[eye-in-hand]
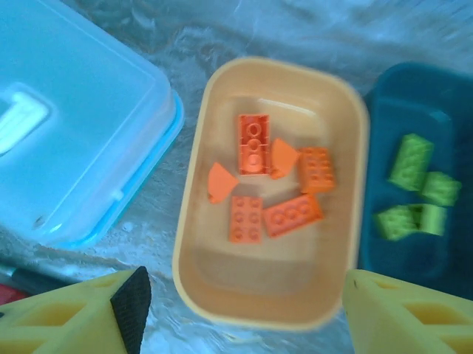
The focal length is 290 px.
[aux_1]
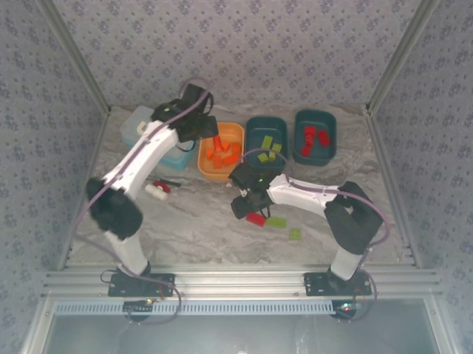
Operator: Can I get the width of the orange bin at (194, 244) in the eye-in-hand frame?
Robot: The orange bin at (194, 244) in the eye-in-hand frame: about 16.5cm.
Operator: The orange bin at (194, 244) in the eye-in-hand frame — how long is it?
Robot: close to 24.2cm
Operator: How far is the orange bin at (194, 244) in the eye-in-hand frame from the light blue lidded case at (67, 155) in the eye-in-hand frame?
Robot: ~16.1cm
